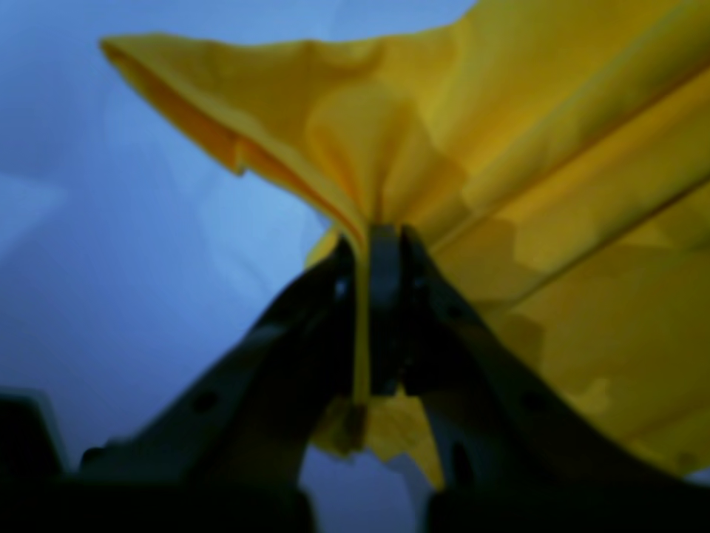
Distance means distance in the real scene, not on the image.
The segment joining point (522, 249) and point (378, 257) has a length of 7 centimeters.
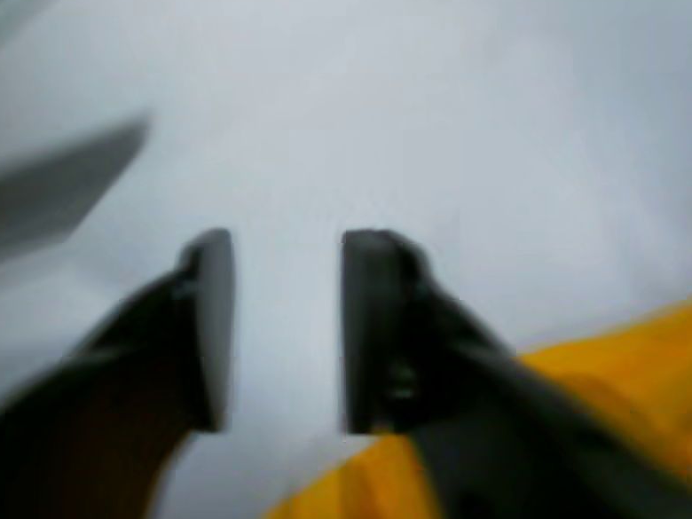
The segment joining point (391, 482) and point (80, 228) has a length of 33 centimeters.
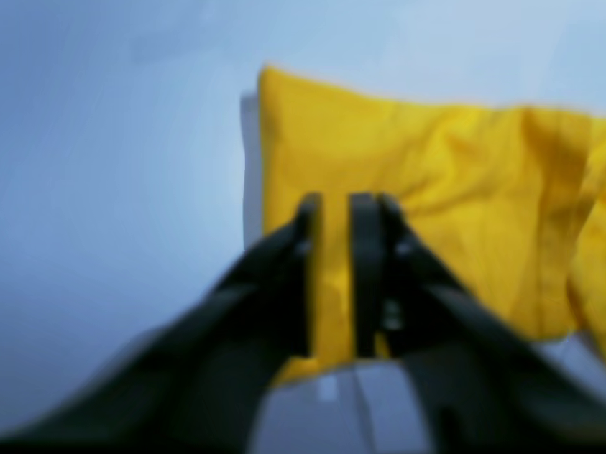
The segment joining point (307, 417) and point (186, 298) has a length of 9 centimeters.
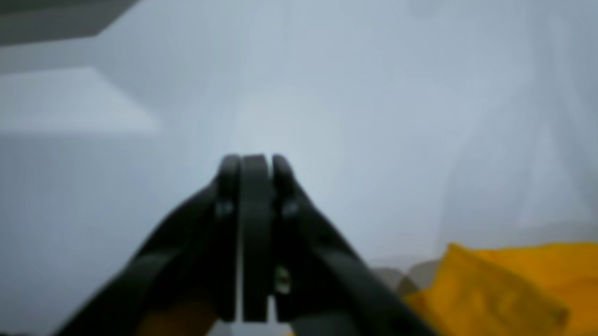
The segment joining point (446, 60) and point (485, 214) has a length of 10 centimeters.
